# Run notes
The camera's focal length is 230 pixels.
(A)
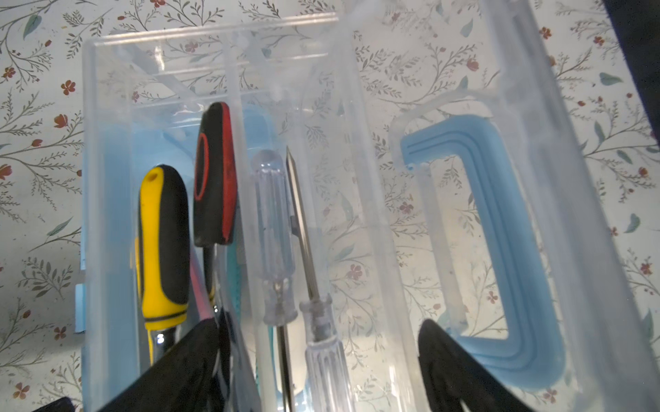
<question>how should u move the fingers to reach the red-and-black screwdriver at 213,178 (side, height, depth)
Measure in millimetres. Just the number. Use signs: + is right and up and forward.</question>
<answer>-51, 45, 47</answer>
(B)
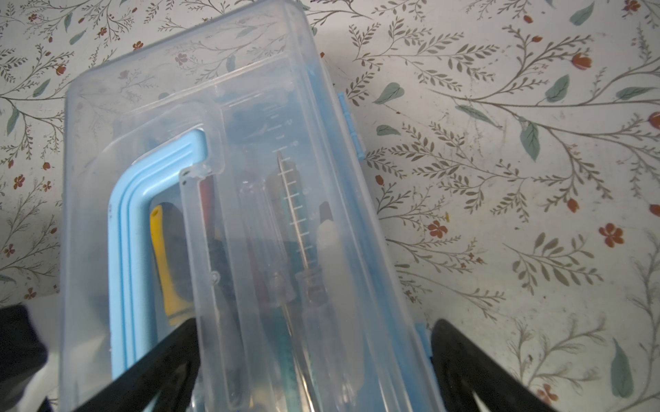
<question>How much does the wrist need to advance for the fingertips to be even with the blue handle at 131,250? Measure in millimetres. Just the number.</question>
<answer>26</answer>
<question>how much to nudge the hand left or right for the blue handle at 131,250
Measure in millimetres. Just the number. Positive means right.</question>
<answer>-85</answer>
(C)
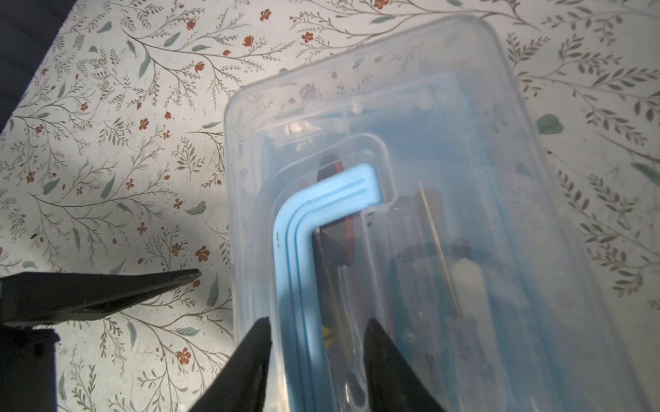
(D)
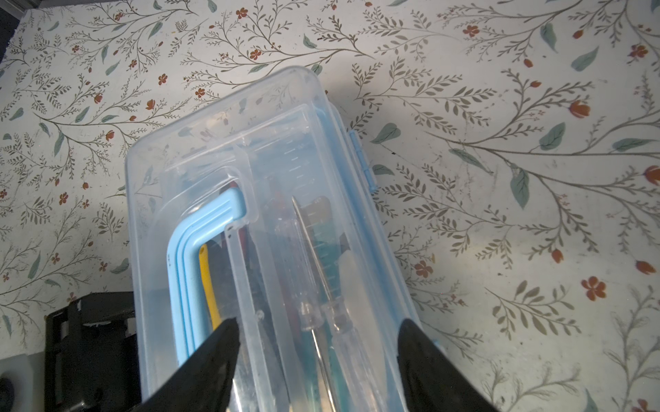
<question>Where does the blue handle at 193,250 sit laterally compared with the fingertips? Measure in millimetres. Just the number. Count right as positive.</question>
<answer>-70</answer>
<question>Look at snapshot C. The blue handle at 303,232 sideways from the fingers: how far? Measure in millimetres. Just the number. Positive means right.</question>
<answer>-6</answer>
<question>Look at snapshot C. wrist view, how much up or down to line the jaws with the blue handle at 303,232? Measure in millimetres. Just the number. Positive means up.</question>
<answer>18</answer>
